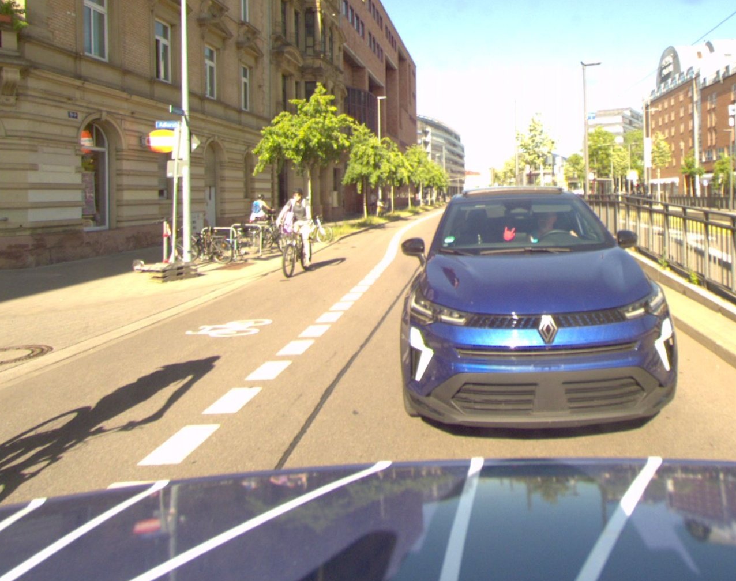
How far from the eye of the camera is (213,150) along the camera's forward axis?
21.7 m

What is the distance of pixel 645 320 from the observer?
289cm

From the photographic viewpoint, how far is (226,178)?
22.2 m

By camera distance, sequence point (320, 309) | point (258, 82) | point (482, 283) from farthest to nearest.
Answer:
point (258, 82)
point (320, 309)
point (482, 283)

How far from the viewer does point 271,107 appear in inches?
1023

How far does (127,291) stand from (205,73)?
12.2 metres

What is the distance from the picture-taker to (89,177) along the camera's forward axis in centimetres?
1636

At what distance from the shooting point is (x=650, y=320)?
2942 mm

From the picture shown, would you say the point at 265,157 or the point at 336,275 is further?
the point at 265,157

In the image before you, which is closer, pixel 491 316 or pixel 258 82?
pixel 491 316

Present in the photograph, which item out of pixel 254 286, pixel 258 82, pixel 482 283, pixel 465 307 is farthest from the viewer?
pixel 258 82

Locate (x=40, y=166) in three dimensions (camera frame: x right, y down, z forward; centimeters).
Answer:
(-742, -302, 1387)

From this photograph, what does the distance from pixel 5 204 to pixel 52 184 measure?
1136 millimetres

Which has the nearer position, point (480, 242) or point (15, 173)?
point (480, 242)

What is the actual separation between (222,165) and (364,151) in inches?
386

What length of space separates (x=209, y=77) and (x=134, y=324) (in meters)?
15.5

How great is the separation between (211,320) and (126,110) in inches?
424

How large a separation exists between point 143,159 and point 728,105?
74264 mm

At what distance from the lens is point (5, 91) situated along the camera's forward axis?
41.7 feet

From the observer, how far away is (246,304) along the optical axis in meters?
9.51

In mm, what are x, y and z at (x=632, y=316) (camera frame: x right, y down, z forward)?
(1562, 171, 2912)

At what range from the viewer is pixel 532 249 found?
16.0 feet

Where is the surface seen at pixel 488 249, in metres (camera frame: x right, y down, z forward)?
(1.37, -0.44, 5.68)
